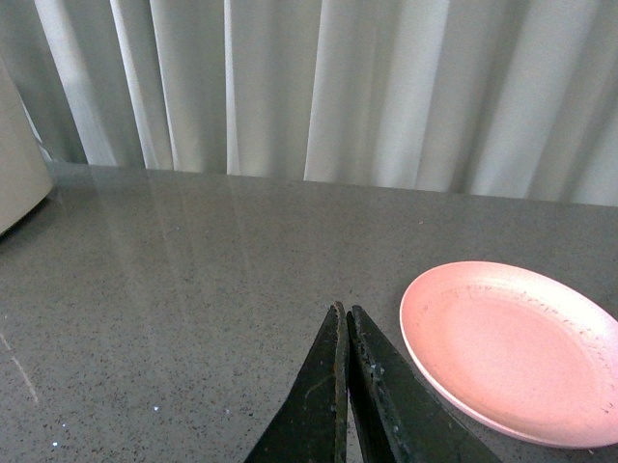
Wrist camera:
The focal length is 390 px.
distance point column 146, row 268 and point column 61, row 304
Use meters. 0.103 m.
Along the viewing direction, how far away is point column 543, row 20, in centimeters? 53.7 cm.
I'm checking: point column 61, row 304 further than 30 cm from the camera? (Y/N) Y.
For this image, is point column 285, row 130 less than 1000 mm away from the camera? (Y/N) Y.
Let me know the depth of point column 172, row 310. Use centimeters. 44.1 cm.
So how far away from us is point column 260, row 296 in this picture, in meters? 0.461 m.
